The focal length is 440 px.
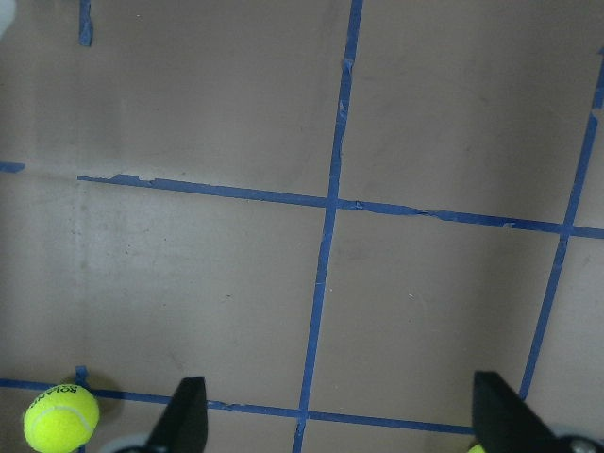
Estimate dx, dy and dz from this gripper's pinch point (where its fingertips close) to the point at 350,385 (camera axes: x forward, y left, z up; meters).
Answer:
(0.318, -0.036, -0.117)

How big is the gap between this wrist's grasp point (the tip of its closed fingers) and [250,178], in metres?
0.295

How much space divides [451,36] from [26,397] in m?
0.580

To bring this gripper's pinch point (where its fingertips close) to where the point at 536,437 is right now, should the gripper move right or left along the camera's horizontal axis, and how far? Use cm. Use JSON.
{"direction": "right", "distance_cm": 4.7}

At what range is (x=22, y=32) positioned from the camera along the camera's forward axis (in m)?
0.397

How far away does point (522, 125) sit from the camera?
416 mm

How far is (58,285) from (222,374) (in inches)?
7.65

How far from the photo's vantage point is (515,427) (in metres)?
0.116

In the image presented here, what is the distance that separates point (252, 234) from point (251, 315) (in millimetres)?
88

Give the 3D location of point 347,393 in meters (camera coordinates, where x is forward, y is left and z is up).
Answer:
(0.480, -0.044, -0.187)

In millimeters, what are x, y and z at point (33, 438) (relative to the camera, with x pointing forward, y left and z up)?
(420, 267, -209)

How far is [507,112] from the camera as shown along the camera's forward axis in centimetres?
41.3

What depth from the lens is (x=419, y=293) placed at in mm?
454

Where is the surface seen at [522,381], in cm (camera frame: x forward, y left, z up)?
(47.8, -23.6, -17.4)

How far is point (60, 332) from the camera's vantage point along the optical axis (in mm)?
464

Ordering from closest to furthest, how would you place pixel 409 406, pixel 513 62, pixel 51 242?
1. pixel 513 62
2. pixel 51 242
3. pixel 409 406

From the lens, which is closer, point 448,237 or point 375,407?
point 448,237

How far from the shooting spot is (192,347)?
467 mm

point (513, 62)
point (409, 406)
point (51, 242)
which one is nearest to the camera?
point (513, 62)

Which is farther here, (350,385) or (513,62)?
(350,385)

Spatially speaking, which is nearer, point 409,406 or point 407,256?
point 407,256

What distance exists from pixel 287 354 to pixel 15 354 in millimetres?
294

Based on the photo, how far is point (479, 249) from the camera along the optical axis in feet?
1.455

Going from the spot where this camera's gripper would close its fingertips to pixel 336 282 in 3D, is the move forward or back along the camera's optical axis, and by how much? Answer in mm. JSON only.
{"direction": "forward", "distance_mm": 291}

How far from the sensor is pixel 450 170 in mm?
425

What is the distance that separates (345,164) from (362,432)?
0.990 ft

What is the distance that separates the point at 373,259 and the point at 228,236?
5.84 inches
